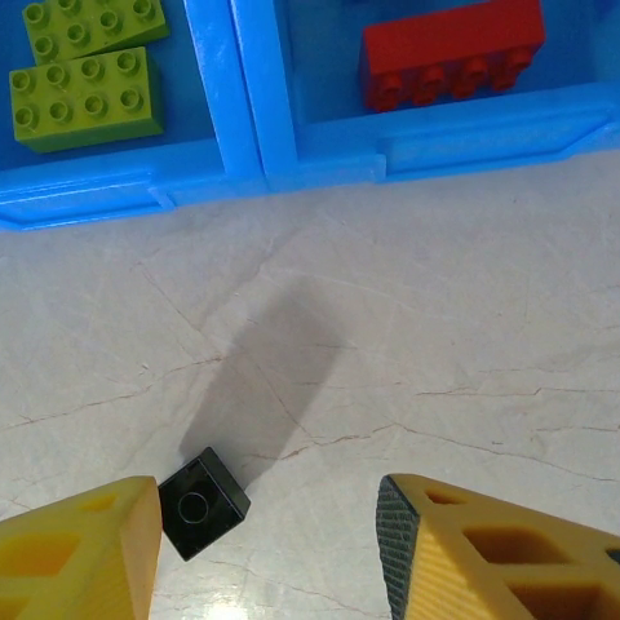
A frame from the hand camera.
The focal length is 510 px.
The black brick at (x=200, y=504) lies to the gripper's left.
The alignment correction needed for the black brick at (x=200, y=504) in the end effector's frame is 0.027 metres to the left and 0.090 metres down.
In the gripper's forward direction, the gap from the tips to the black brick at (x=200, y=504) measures 0.084 metres.
